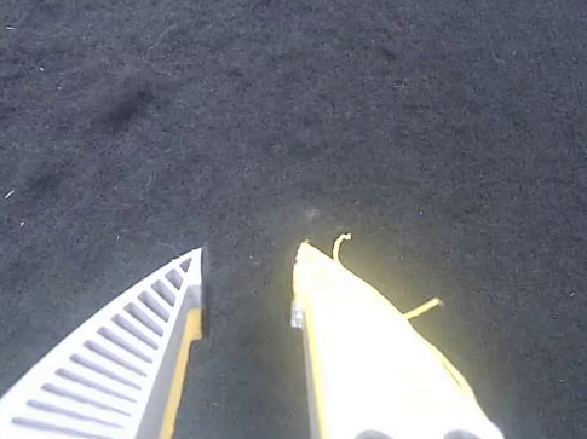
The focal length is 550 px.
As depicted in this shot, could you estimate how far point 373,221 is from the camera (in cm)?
19.0

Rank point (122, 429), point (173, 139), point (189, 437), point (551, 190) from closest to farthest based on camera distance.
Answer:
point (122, 429)
point (189, 437)
point (173, 139)
point (551, 190)

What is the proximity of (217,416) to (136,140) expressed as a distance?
88mm

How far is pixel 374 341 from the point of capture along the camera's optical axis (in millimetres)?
99

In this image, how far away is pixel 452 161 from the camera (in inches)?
8.14

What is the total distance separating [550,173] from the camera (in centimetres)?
21.7

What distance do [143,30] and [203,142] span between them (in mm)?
47

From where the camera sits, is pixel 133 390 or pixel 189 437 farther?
pixel 189 437

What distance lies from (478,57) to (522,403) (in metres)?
0.132

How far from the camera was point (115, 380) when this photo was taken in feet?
0.287

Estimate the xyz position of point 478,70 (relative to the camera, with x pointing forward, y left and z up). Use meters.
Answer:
(0.225, -0.075, 0.060)

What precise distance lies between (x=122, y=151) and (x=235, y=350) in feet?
0.235

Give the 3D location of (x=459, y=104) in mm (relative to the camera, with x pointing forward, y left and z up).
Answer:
(216, -64, 45)

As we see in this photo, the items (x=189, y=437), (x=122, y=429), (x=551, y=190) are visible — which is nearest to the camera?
(x=122, y=429)

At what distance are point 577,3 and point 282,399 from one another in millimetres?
221

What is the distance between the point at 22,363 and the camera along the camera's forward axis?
0.491 ft

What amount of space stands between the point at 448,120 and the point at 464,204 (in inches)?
1.35

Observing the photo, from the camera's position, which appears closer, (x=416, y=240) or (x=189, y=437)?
(x=189, y=437)

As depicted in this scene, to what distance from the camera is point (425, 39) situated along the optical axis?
22.3 cm

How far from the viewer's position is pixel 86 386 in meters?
0.085

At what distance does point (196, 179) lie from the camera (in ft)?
0.584

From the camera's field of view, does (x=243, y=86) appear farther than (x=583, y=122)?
No

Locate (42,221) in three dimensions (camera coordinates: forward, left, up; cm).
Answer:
(16.2, 7.5, -0.1)
